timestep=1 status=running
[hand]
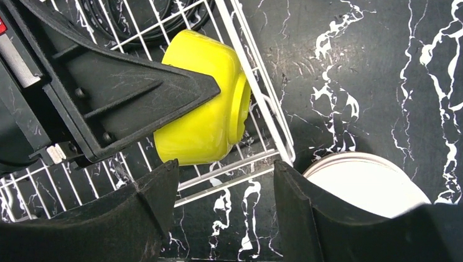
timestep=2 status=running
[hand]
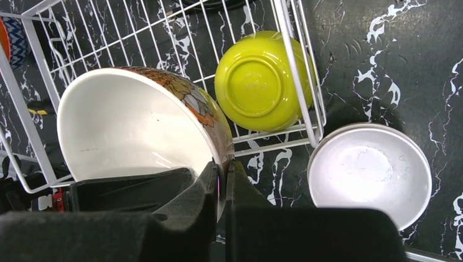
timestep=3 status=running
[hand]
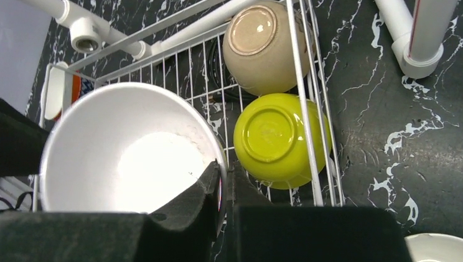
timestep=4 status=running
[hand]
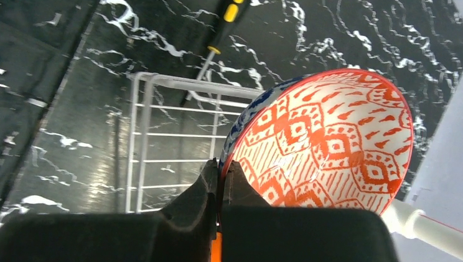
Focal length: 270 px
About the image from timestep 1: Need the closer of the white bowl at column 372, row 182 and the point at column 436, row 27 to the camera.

the white bowl at column 372, row 182

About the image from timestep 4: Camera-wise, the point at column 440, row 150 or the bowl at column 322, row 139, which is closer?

the bowl at column 322, row 139

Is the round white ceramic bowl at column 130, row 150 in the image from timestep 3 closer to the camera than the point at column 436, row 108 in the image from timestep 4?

yep

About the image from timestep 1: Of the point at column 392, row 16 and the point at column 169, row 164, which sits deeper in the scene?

the point at column 392, row 16

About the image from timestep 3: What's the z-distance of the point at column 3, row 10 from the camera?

679 millimetres

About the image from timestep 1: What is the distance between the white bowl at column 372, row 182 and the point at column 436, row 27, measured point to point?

188 millimetres

